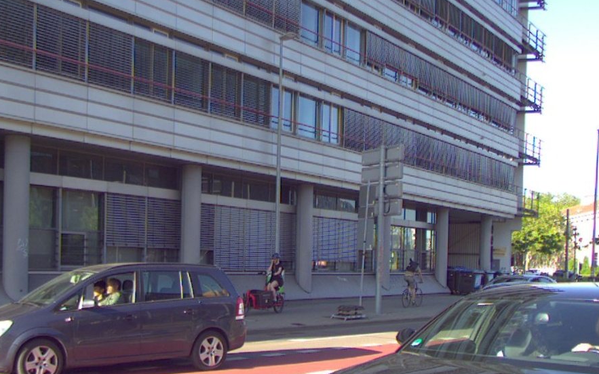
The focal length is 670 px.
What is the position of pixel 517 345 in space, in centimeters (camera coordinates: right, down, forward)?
(159, 113, 511)

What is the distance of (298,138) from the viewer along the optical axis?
2396 centimetres

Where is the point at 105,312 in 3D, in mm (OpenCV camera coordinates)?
(-2696, 1670, 9021)

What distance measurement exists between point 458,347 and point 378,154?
18.8 m

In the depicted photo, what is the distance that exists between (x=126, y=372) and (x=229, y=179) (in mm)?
13864

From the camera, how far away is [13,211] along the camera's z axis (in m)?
15.5

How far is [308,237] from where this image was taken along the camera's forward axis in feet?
82.2

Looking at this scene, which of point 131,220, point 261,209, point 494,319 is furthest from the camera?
point 261,209

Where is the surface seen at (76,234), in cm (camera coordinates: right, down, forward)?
(-658, 130, 1920)

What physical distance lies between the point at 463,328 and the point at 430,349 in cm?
55

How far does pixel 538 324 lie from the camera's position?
5195 millimetres

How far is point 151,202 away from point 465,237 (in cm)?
3052

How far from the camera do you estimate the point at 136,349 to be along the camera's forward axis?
9.26m

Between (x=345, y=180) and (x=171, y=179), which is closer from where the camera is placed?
(x=171, y=179)

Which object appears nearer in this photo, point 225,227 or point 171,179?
point 171,179

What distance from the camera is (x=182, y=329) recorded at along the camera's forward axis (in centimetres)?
971

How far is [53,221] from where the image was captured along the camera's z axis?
1733cm

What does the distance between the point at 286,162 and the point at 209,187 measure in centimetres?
287

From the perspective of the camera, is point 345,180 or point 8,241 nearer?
point 8,241

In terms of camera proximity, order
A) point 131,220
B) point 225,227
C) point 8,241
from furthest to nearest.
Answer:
1. point 225,227
2. point 131,220
3. point 8,241

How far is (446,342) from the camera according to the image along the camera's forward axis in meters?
5.02

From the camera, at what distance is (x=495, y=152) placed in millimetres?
38753

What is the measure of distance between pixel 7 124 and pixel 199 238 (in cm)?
709
